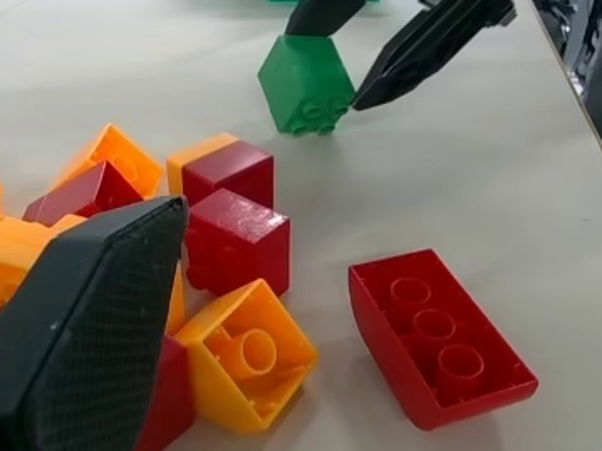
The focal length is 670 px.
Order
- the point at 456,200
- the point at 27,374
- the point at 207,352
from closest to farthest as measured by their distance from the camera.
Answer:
1. the point at 27,374
2. the point at 207,352
3. the point at 456,200

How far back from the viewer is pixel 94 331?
0.07 meters

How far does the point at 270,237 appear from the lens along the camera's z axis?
0.718ft

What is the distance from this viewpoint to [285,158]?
0.31 meters

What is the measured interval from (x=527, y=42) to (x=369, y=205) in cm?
26.8

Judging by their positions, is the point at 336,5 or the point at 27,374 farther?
the point at 336,5

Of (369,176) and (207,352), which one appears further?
(369,176)

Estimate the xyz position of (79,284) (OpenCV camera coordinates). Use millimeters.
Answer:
(-23, 6, 72)

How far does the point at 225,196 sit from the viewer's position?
0.761 ft

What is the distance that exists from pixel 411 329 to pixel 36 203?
0.453ft

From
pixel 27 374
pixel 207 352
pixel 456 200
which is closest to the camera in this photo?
pixel 27 374

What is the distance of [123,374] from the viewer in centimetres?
8.0

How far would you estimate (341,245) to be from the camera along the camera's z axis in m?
0.26

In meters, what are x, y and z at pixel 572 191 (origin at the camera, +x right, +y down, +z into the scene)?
(0.130, -0.016, 0.304)

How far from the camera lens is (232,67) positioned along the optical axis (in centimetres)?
40.0

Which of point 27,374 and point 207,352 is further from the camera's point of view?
point 207,352

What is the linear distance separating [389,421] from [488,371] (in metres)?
0.04

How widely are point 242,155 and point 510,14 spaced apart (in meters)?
0.16

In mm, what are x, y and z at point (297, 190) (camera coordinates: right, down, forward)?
(-1, -16, 291)

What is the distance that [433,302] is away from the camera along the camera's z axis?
20.2cm

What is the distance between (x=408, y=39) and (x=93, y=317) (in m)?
0.25

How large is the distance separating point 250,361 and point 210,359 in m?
0.02

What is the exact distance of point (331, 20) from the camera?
331 millimetres
